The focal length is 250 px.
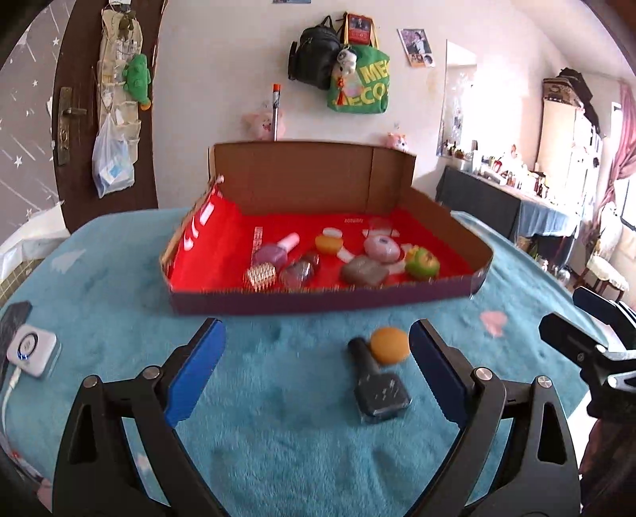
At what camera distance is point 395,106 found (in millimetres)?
1189

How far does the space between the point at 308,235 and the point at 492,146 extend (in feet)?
5.957

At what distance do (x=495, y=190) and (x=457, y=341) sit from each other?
1.233 meters

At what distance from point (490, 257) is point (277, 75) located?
1274 millimetres

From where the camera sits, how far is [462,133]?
4.348 feet

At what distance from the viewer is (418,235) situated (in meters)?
0.386

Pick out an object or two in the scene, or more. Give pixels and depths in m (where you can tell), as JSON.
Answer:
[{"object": "pink round case", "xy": [381, 247], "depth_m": 0.311}, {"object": "dark nail polish bottle", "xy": [378, 388], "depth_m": 0.147}, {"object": "pink-capped bottle", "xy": [278, 248], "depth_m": 0.295}, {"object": "shallow cardboard box", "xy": [318, 304], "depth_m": 0.222}, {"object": "brown case", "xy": [364, 271], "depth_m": 0.269}, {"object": "dark phone", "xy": [12, 322]}]

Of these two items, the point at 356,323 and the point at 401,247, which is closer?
the point at 356,323

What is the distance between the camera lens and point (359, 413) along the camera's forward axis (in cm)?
14.7

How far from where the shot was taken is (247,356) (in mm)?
185

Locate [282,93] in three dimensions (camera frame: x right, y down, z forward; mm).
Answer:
(-174, -831, 1068)

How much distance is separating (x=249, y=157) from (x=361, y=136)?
3.526ft

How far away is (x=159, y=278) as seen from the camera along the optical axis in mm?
259

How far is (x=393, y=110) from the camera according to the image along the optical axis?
47.30 inches

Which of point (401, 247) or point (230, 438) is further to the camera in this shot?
point (401, 247)

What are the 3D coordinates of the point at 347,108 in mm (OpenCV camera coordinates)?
(159, -720, 1062)

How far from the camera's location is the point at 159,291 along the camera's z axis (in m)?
0.239

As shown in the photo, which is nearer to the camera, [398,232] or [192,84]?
[398,232]
